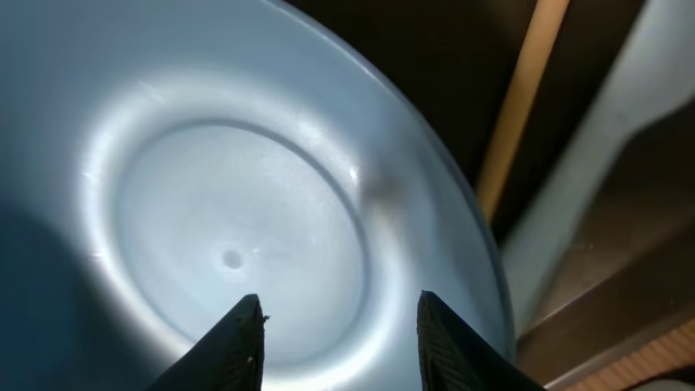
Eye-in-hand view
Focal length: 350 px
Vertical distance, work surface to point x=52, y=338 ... 25 mm
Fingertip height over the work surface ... 46 mm
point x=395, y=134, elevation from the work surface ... 0 mm
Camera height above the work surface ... 121 mm
